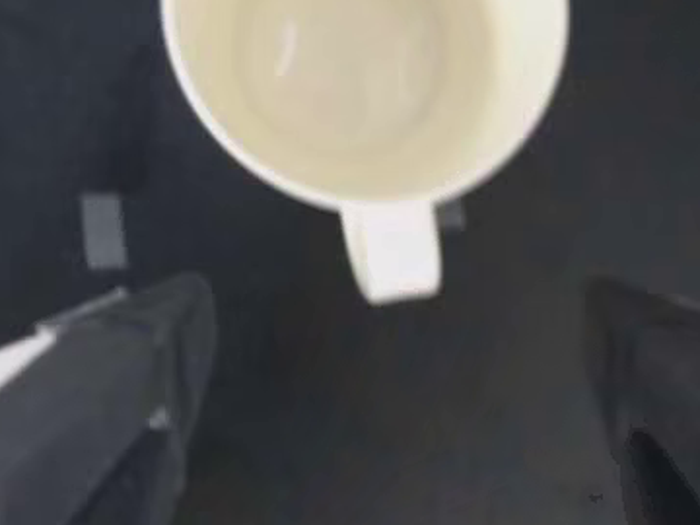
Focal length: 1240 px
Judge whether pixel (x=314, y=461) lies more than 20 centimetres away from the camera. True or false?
True.
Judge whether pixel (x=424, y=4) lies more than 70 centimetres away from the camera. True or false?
False.
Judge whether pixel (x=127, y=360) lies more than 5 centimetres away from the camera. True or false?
True.
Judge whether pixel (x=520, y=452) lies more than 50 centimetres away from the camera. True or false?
False.
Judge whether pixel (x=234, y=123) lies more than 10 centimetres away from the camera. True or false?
True.
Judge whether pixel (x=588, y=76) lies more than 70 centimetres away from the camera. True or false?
False.
